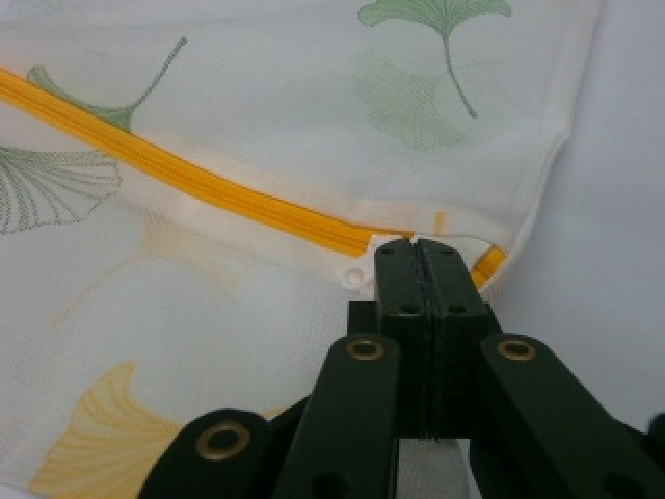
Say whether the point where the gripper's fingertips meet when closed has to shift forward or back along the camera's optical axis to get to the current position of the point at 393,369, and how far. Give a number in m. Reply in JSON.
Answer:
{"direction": "back", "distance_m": 0.046}

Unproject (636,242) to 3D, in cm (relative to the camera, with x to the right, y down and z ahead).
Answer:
(9.6, -0.2, 13.3)

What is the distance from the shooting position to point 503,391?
6.1 cm

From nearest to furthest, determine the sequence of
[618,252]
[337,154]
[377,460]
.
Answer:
[377,460]
[618,252]
[337,154]

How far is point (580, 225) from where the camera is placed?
0.460ft

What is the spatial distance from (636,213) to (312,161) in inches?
4.31

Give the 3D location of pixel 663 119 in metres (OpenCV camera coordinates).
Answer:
(0.121, -0.047, 0.153)

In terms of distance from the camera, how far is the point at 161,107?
17.2cm

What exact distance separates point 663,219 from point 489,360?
111 mm

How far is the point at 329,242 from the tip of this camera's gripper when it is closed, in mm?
34

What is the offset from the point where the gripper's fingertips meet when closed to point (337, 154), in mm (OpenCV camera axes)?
(-17, -40, 49)

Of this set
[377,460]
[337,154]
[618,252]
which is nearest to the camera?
[377,460]

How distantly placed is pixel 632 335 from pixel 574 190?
5.1 centimetres

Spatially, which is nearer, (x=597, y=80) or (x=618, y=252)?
(x=618, y=252)

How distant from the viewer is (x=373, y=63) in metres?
0.174

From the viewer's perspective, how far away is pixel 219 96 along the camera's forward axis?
0.558 ft

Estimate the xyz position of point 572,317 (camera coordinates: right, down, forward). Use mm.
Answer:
(66, 19, 118)

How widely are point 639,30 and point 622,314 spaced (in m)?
0.129

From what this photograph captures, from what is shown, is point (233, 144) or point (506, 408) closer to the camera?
point (506, 408)

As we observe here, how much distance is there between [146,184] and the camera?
159 millimetres

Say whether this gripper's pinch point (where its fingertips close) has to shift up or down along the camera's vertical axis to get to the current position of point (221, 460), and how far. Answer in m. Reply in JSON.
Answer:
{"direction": "down", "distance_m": 0.019}

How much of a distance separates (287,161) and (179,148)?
40mm

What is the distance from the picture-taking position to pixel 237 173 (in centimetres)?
15.9

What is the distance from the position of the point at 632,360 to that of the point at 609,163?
0.228 ft

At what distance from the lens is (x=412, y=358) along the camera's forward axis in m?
0.077

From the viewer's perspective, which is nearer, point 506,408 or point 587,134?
point 506,408

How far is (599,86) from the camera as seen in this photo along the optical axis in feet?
0.537
